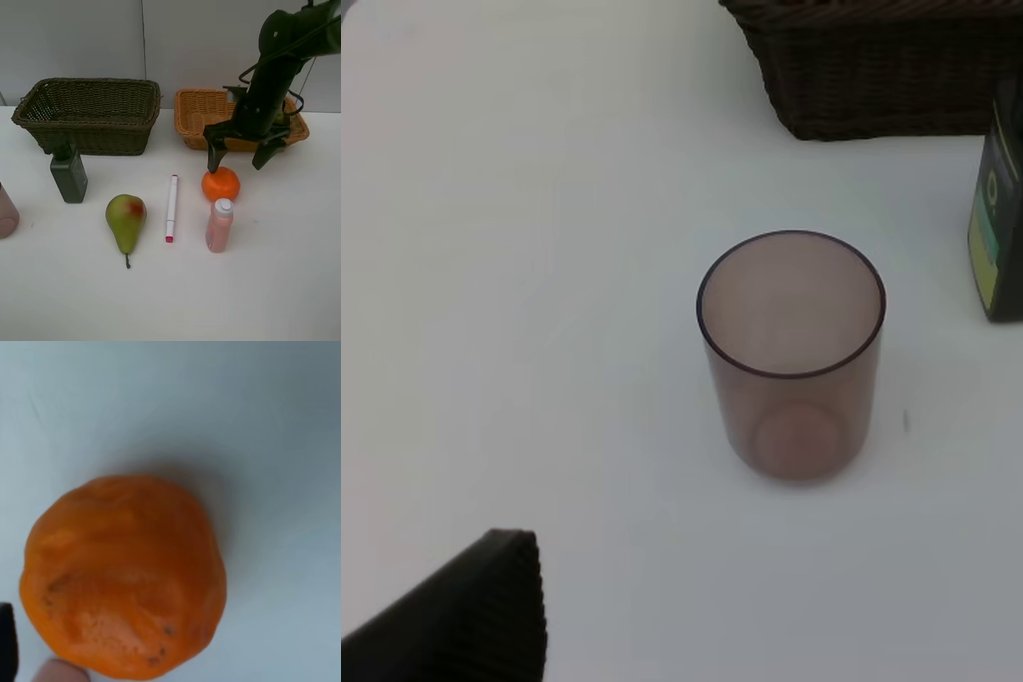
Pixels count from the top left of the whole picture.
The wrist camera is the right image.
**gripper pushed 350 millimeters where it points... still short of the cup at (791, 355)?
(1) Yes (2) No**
2

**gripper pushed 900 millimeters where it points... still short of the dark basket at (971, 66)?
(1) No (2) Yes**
1

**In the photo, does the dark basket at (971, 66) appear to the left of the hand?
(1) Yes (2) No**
2

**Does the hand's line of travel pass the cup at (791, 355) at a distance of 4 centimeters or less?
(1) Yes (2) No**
2

